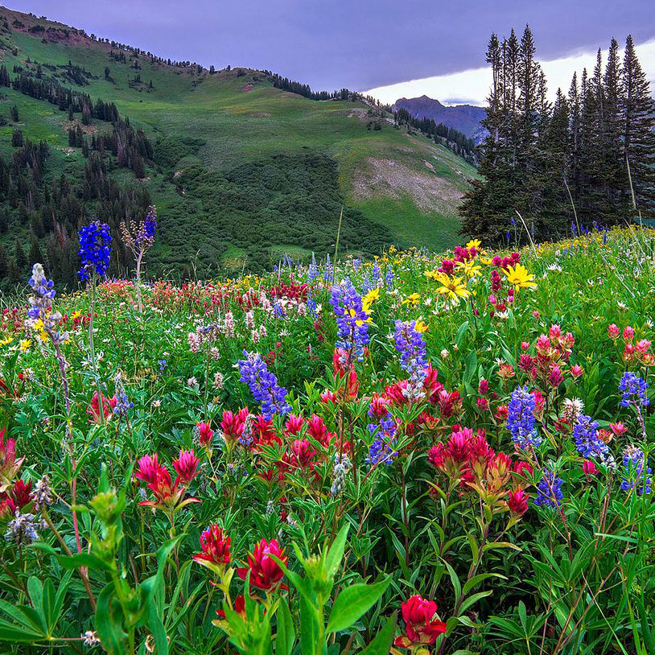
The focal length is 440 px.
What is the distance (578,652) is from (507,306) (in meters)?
2.56

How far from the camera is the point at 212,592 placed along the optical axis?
1.42 m

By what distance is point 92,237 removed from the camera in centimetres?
388

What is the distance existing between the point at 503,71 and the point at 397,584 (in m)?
61.4

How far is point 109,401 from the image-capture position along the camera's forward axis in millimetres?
2580

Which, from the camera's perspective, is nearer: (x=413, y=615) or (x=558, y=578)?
(x=413, y=615)

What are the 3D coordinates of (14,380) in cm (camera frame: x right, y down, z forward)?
(-228, 38, 325)

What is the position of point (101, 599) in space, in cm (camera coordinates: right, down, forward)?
(-37, 45, 74)

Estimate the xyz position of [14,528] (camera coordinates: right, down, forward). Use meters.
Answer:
(-0.85, 0.55, 1.22)

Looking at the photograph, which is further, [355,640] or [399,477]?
[399,477]

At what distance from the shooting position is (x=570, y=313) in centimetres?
358

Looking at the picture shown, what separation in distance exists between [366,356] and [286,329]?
133 centimetres

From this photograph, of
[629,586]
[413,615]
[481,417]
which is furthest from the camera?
[481,417]

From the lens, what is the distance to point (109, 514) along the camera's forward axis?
27.8 inches

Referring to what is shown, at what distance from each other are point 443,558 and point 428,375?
780 millimetres

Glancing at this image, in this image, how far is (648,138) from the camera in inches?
1902

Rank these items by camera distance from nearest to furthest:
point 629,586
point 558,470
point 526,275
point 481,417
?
point 629,586
point 558,470
point 481,417
point 526,275

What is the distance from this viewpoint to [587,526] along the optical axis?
6.26 ft

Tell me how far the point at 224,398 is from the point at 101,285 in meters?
8.75

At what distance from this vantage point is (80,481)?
2171 millimetres

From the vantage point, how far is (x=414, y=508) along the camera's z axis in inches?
82.7

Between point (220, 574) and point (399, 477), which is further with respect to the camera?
point (399, 477)

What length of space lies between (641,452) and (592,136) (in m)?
63.0
